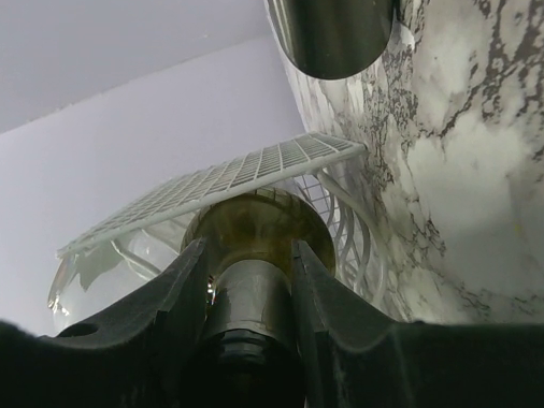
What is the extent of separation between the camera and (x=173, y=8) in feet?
1.79

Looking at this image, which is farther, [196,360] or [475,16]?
[196,360]

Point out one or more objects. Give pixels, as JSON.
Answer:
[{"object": "rack", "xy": [244, 178]}]

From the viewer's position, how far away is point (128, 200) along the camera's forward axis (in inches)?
25.25

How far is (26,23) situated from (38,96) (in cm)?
16.4

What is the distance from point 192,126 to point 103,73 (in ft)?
0.51

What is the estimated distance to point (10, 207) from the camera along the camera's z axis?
0.67 metres

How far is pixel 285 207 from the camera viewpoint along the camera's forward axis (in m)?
0.18

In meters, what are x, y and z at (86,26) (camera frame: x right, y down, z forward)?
(-0.237, -0.227, 0.528)

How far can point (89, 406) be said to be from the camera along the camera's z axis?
0.177 feet

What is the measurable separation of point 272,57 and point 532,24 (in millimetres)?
630

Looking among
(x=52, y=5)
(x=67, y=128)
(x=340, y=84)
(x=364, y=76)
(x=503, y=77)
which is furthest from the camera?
(x=67, y=128)

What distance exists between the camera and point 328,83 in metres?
0.23

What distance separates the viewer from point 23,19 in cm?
48.5

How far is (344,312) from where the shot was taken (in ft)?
0.28

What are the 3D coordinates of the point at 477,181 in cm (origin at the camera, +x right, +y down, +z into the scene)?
(4.1, -0.4, 8.3)

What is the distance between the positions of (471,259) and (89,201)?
2.106ft

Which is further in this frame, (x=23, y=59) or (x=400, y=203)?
(x=23, y=59)
